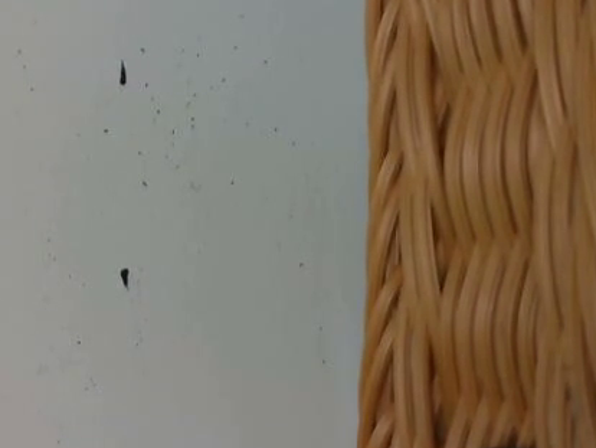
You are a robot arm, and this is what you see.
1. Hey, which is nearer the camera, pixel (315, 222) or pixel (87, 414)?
In this photo, of pixel (315, 222) and pixel (87, 414), the one closer to the camera is pixel (87, 414).
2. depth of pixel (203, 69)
From the viewpoint of this photo, pixel (203, 69) is 0.26 meters away.
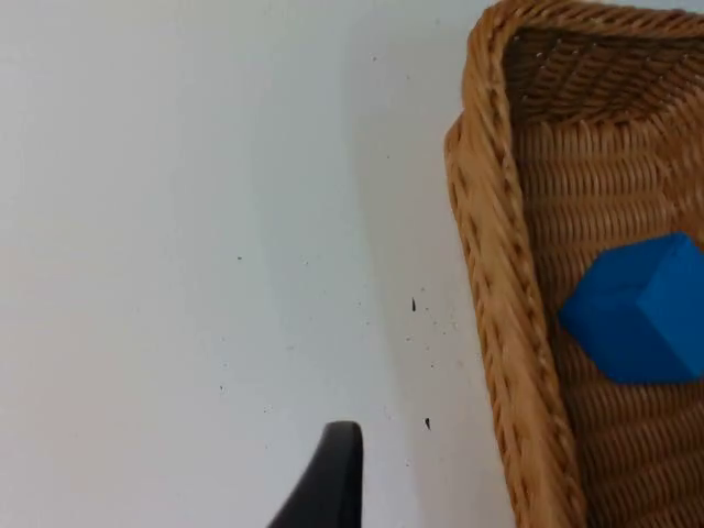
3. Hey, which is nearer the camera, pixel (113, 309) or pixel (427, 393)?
In this photo, of pixel (113, 309) and pixel (427, 393), the one closer to the camera is pixel (113, 309).
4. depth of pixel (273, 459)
From the viewpoint of this photo, pixel (273, 459) is 0.28 meters away.
